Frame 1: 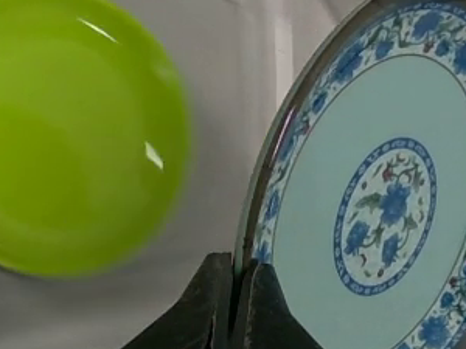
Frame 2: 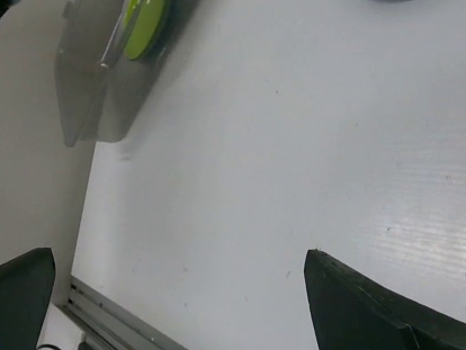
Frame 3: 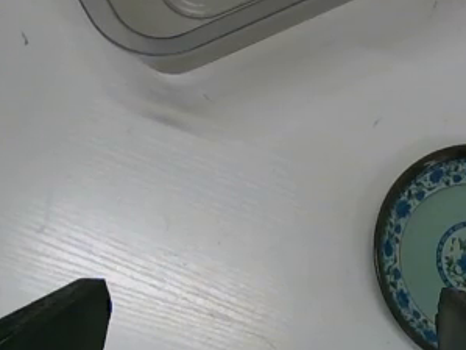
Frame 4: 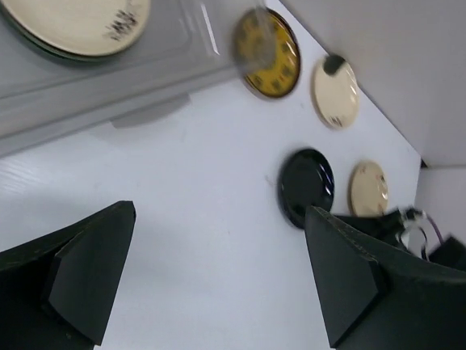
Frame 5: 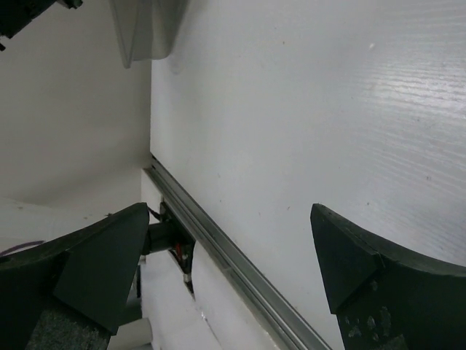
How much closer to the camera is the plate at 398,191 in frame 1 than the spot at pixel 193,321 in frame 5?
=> 0.41m
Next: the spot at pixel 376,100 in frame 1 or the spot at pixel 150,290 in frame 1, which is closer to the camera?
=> The spot at pixel 376,100 in frame 1
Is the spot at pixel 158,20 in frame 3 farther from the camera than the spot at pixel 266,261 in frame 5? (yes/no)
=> Yes
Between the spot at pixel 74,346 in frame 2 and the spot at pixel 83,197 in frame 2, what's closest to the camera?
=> The spot at pixel 74,346 in frame 2
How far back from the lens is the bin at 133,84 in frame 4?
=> 0.40m
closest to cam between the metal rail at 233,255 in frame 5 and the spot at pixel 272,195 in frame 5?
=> The spot at pixel 272,195 in frame 5
